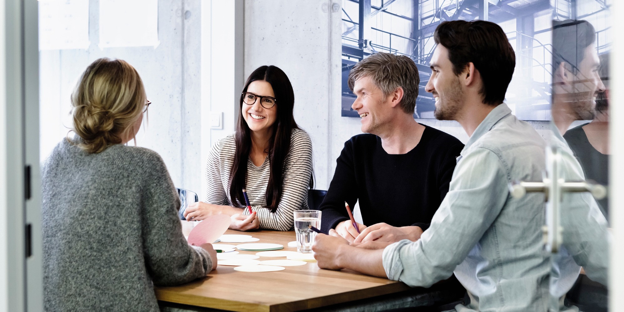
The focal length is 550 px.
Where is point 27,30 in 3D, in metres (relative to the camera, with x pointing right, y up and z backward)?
(-0.49, 0.21, -0.94)

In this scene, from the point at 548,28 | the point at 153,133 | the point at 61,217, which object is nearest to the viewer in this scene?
the point at 61,217

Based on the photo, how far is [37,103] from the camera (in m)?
0.96

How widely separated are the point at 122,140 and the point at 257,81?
1292mm

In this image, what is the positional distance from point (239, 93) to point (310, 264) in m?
2.73

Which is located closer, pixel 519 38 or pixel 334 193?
pixel 334 193

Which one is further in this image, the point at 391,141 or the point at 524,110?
the point at 524,110

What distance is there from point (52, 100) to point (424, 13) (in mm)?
3288

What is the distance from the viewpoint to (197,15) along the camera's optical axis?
4.32 metres

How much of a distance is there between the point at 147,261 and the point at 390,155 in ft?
3.72

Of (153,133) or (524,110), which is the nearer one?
(524,110)

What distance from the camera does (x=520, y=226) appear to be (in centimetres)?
125

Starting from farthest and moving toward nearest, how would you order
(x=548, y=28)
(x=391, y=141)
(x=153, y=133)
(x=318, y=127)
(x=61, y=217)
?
(x=153, y=133), (x=318, y=127), (x=548, y=28), (x=391, y=141), (x=61, y=217)

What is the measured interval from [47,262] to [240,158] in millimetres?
1280

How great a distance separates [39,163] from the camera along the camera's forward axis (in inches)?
38.0

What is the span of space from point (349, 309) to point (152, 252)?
46 centimetres

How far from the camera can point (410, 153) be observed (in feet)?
6.79

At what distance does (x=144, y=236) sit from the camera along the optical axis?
48.0 inches

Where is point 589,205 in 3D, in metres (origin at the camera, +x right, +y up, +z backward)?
(0.42, -0.07, -0.83)

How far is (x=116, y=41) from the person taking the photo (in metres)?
4.56

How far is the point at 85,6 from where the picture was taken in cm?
462

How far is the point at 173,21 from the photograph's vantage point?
441 centimetres

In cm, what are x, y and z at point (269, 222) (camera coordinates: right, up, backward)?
(-16, -26, -213)
